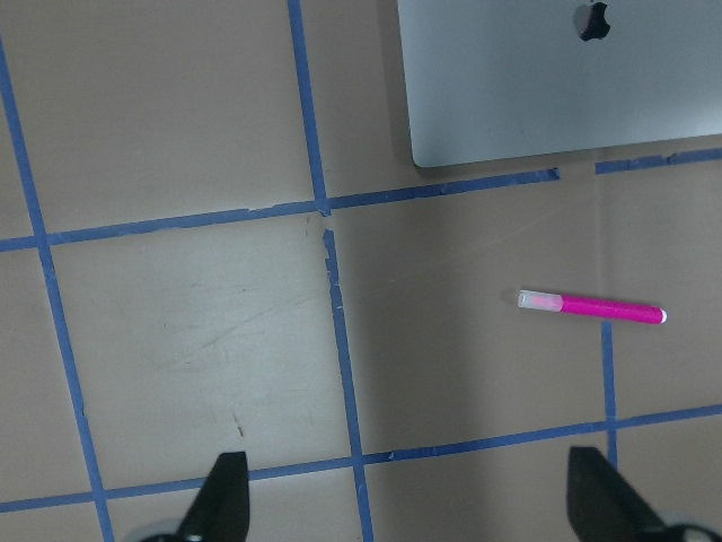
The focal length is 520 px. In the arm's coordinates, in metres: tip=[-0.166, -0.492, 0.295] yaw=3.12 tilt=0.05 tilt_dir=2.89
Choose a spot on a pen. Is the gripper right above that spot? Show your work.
Pen: at (590, 305)
Going straight down, the gripper lands at: (363, 295)
Offset right in the picture ≈ 0.200 m
Offset up in the picture ≈ -0.013 m
Picture right, in the arm's axes = (cos(yaw), sin(yaw)) = (cos(3.12), sin(3.12)) = (-1.000, 0.022)
Picture up, in the arm's axes = (-sin(yaw), cos(yaw)) = (-0.022, -1.000)
Move = offset right × picture right + offset up × picture up = 0.200 × (-1.000, 0.022) + (-0.013) × (-0.022, -1.000) = (-0.200, 0.017) m
New position = tip + move = (-0.166, -0.492) + (-0.200, 0.017) = (-0.366, -0.475) m
Distance to move = √((-0.200)² + 0.017²) = 0.201 m
Lined up (within 0.02 m)? 0.201 ≥ 0.02, so no
